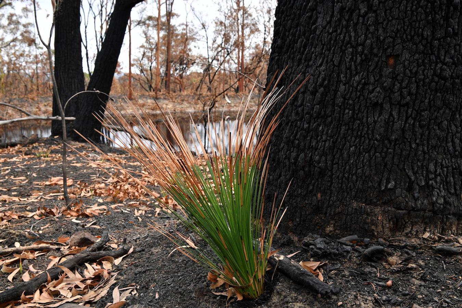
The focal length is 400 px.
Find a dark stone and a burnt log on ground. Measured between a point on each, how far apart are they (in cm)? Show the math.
Dark stone: pixel (82, 239), depth ≈ 213.6 cm
Burnt log on ground: pixel (299, 274), depth ≈ 153.1 cm
Offset in the image plane ≈ 105.4 cm
Depth offset = 213.6 - 153.1 = 60.5 cm
Total distance = √(offset in the image plane² + depth offset²) = √(105.4² + 60.5²) = 121.5 cm
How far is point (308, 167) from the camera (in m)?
1.753
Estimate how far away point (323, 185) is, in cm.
173.0
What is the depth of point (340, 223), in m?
1.715
